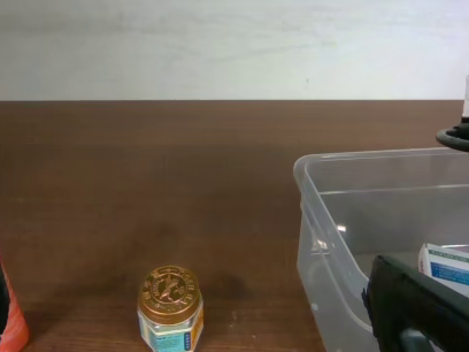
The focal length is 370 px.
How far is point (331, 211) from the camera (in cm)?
31.5
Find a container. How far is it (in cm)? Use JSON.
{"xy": [392, 200], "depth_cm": 31.4}
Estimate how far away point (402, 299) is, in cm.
8.0
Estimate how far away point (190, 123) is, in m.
0.57
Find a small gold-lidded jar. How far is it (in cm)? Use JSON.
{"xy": [170, 298], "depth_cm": 23.7}
